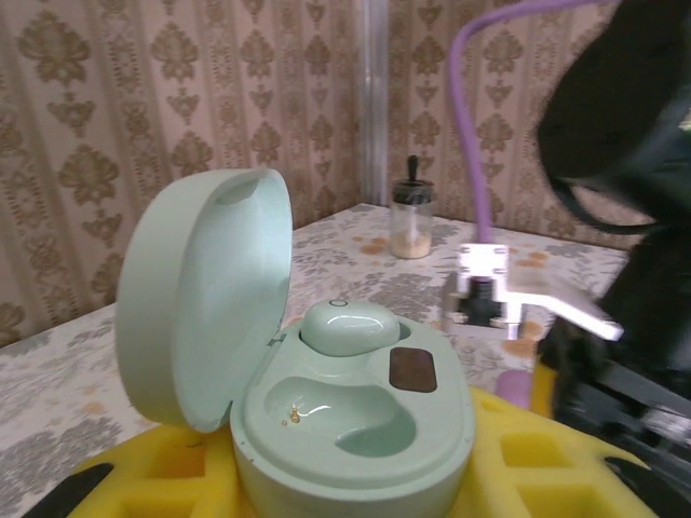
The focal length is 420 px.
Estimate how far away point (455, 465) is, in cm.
5.7
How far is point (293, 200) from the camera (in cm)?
78.2
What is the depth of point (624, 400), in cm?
16.9
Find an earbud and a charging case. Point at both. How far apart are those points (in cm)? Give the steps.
Earbud: at (339, 328), depth ~ 8.5 cm
Charging case: at (363, 436), depth ~ 6.6 cm
Gap in the image plane ~ 1.5 cm
Depth gap = 8.5 - 6.6 = 1.9 cm
Straight-line distance = sqrt(gap in the image plane**2 + depth gap**2) = sqrt(1.5**2 + 1.9**2) = 2.4 cm
